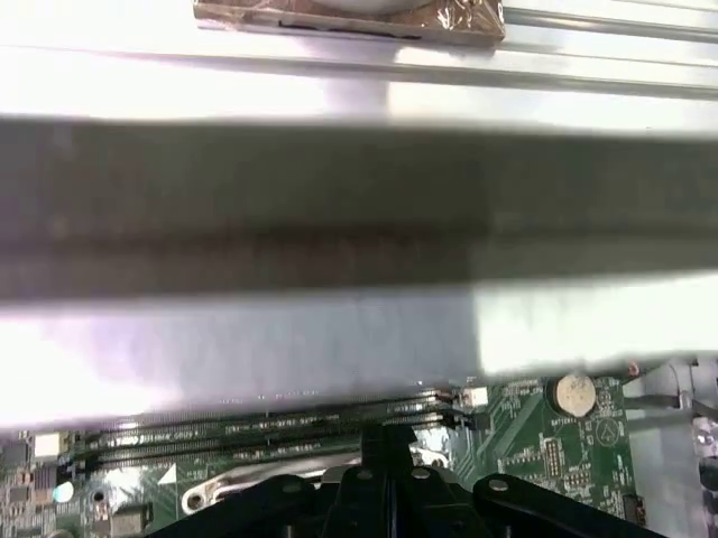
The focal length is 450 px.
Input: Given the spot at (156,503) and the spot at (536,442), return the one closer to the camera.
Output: That's the spot at (156,503).
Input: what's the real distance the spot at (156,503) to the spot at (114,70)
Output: My estimate is 0.178 meters.
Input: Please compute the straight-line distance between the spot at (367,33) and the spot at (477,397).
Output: Roughly 0.180 meters.
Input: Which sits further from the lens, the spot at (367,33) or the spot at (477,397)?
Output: It's the spot at (367,33).
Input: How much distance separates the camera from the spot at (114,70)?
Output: Estimated at 0.192 meters.
